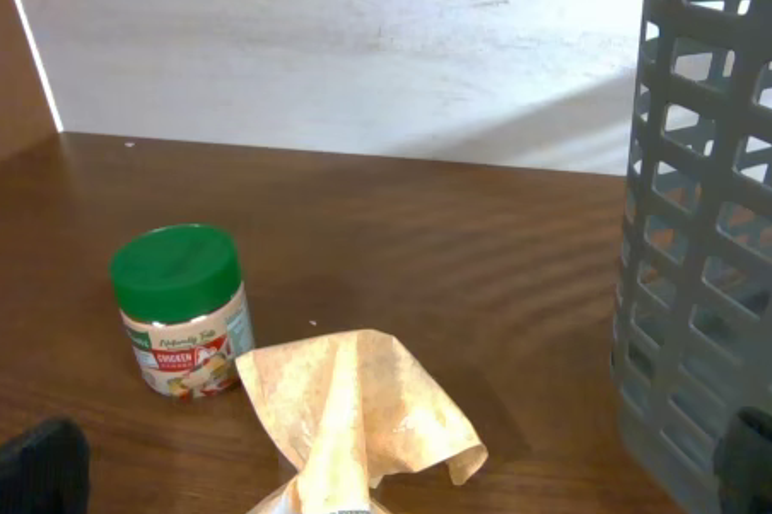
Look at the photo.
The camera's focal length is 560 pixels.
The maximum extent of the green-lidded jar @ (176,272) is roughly 0.10 meters.
